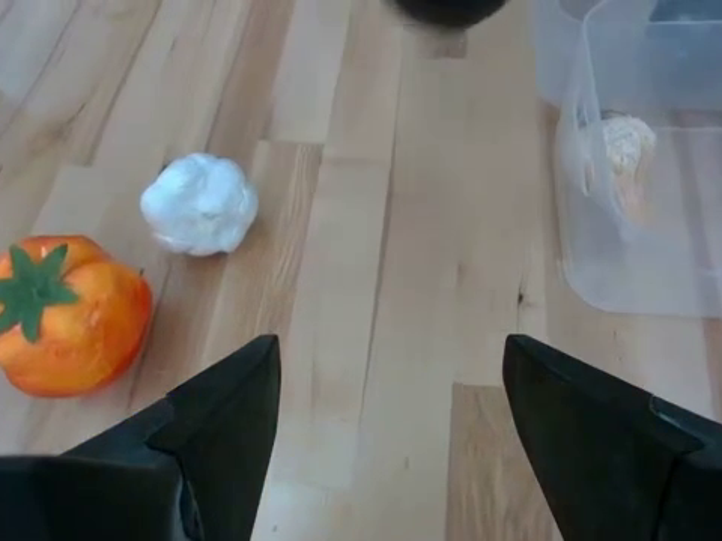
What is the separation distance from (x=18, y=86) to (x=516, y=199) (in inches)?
14.51

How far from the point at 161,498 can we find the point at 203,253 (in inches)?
8.87

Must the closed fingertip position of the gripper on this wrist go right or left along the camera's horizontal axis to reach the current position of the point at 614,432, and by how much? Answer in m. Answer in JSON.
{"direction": "right", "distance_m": 0.029}

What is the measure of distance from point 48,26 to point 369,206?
1.041 feet

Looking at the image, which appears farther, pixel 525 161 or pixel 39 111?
pixel 39 111

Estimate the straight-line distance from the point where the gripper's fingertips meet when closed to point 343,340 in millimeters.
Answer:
149

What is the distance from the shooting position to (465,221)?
0.930ft

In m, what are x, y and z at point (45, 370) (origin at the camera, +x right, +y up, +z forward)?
(-0.140, -0.044, 0.210)

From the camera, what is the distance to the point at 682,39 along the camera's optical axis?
0.846 feet

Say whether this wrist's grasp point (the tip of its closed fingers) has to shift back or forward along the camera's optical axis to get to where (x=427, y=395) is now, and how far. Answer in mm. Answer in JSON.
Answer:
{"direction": "forward", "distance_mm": 133}

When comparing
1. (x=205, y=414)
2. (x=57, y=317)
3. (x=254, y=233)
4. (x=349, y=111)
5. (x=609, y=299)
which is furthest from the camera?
(x=349, y=111)

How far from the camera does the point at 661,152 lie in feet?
0.97

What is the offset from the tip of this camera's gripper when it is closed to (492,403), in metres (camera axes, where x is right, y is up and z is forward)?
(0.057, -0.045, 0.129)

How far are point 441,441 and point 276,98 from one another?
24.5cm

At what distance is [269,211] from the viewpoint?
0.967 ft

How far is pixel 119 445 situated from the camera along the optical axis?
6.0 cm

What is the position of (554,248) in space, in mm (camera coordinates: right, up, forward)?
(107, 12, 273)

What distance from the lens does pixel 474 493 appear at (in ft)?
0.73

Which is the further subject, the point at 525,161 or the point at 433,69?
the point at 433,69

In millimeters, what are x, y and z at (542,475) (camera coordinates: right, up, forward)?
(34, -38, 91)

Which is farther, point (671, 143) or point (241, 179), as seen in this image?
point (671, 143)

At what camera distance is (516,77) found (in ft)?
1.08

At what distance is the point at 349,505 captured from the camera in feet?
0.73

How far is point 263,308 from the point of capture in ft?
0.88

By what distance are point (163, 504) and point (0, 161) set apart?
0.37 metres

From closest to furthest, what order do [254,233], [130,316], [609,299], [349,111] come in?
[130,316]
[609,299]
[254,233]
[349,111]

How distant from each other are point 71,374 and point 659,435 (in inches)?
8.99
